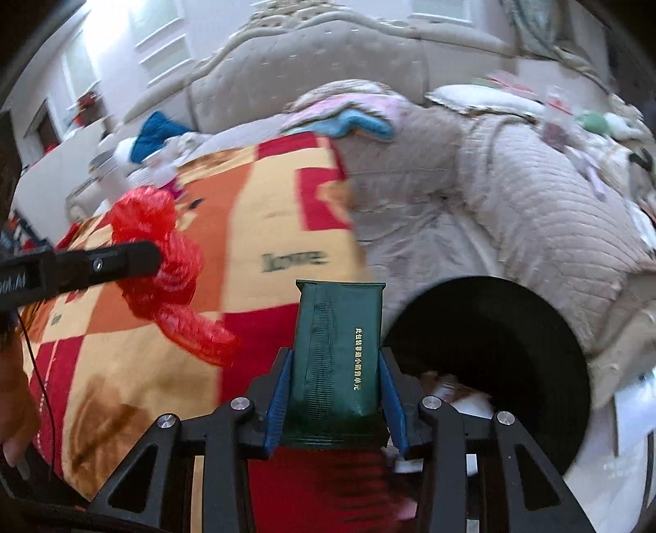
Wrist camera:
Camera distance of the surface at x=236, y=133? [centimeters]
102.9 cm
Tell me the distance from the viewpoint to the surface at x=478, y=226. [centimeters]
87.1 cm
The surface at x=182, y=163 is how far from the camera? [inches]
39.1 in
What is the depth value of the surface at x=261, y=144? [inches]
18.6 in
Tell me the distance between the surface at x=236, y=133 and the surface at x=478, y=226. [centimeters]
120.8 cm
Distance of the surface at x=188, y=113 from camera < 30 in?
No
